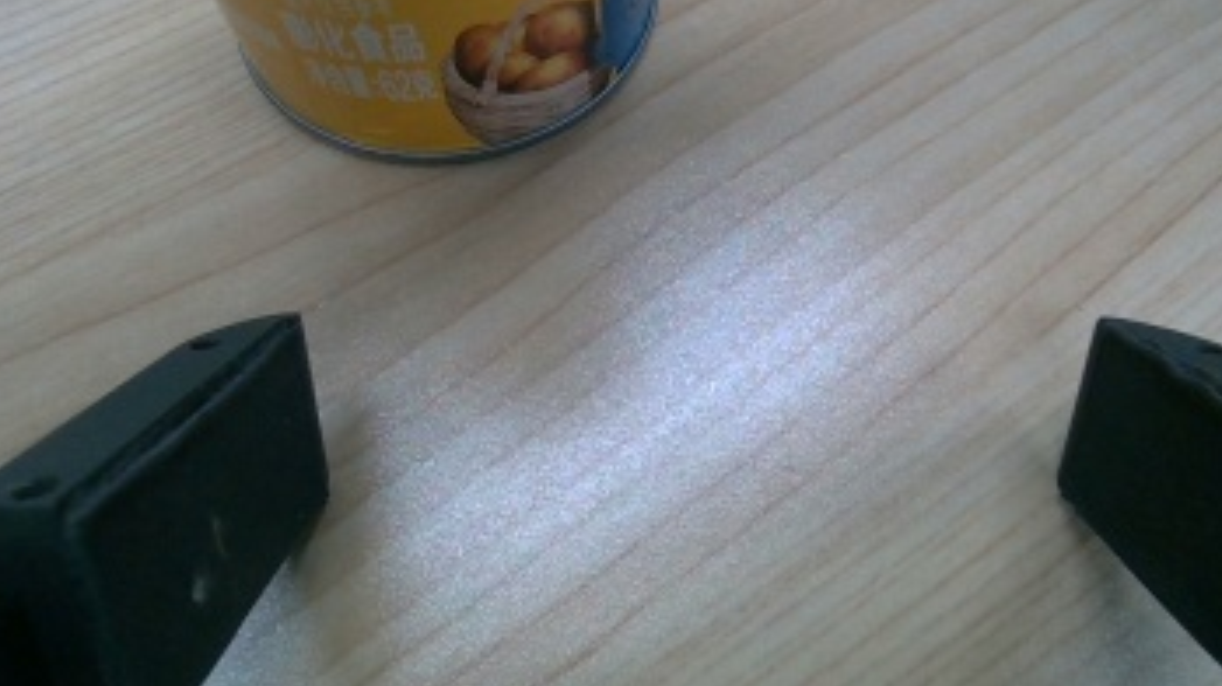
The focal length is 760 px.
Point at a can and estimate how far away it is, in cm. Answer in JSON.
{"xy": [442, 26], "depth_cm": 9.4}
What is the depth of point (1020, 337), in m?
0.11
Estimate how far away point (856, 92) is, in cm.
12.3
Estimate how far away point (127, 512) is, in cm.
5.4
